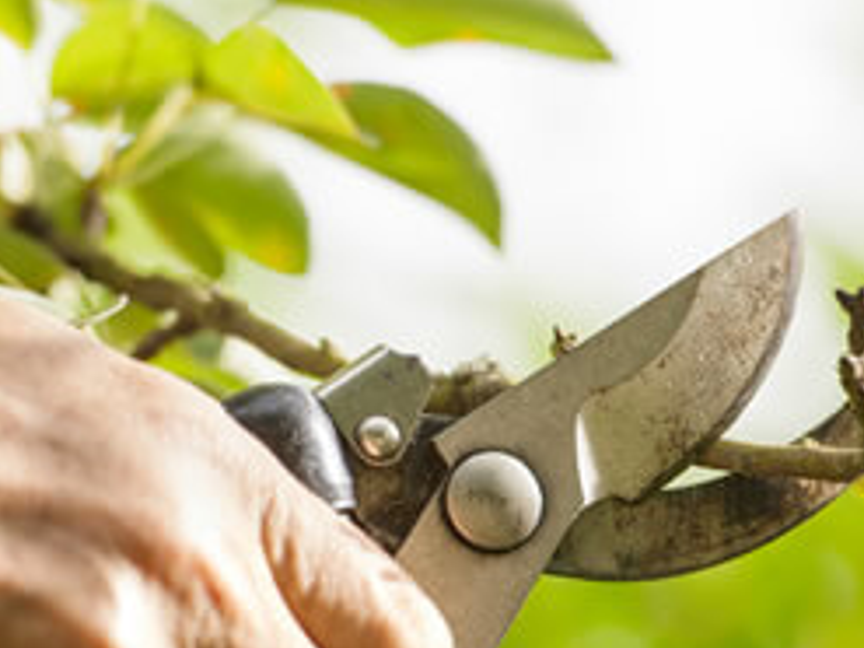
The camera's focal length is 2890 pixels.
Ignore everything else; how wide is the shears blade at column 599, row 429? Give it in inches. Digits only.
1.0
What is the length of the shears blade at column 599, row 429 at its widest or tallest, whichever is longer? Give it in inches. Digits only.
3.2
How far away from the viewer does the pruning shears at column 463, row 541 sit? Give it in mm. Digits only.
467
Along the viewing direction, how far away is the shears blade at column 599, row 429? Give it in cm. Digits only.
46.5
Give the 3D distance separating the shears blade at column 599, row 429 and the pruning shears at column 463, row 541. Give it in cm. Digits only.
2.8
